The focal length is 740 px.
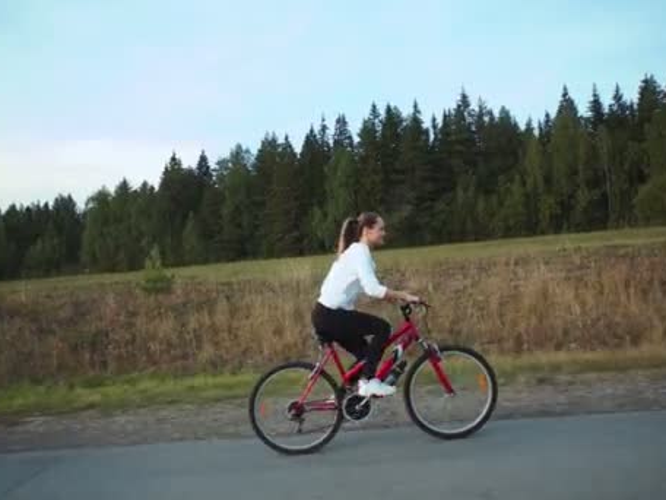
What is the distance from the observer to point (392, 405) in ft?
27.2

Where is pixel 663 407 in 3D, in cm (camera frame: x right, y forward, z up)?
(323, 716, -153)

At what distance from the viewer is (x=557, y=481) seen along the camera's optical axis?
4.84 metres

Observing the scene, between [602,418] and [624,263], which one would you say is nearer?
[602,418]

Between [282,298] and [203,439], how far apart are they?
11.6 meters

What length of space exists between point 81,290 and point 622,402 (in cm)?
2503

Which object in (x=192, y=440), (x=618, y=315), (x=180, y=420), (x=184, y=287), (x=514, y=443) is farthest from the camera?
(x=184, y=287)

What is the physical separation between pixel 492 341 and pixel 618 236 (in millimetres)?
29795

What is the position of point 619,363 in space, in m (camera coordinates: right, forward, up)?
(4.03, 10.32, -1.59)

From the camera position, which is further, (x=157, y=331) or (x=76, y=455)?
(x=157, y=331)

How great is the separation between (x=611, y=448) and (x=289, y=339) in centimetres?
1097

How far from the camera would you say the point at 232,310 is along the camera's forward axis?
18.6 meters

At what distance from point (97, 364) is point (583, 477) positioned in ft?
45.7

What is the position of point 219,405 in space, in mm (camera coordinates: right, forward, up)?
(-1404, 9294, -1933)

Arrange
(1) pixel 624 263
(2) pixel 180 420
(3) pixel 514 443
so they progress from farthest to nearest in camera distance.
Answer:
(1) pixel 624 263 → (2) pixel 180 420 → (3) pixel 514 443

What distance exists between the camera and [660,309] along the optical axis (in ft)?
51.5

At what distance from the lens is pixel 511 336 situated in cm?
1556

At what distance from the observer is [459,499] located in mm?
4644

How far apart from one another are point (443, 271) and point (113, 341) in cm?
1086

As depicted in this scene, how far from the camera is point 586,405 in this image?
7.56m

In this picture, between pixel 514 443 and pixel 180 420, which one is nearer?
pixel 514 443

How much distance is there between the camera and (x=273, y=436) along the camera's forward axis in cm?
649

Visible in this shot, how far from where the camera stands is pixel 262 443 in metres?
6.72
